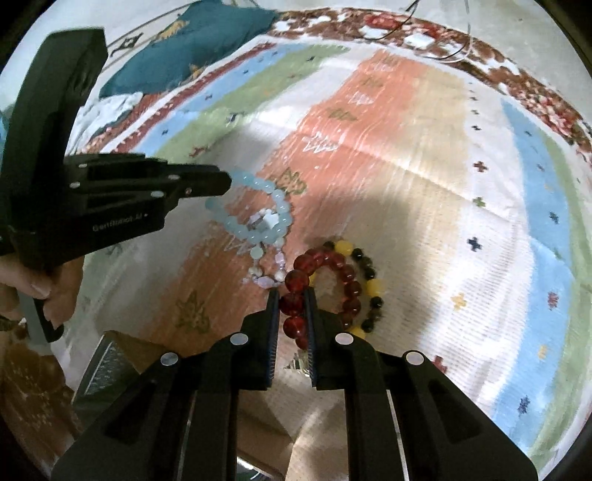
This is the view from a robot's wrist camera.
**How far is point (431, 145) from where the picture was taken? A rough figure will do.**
about 22 cm

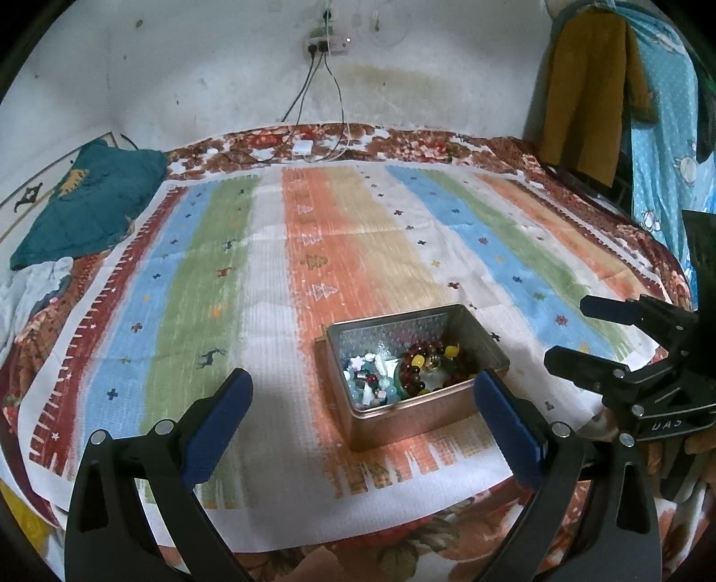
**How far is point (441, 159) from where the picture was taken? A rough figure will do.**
about 93 cm

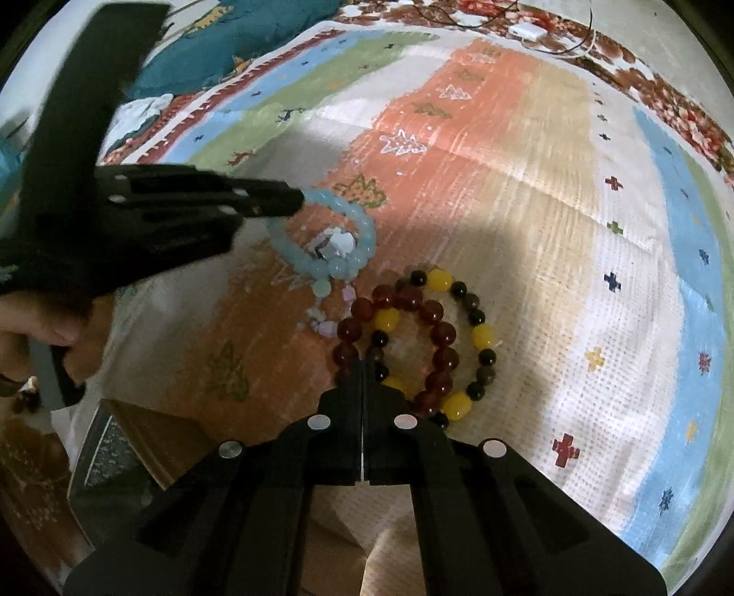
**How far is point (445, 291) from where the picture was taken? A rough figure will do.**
about 15 cm

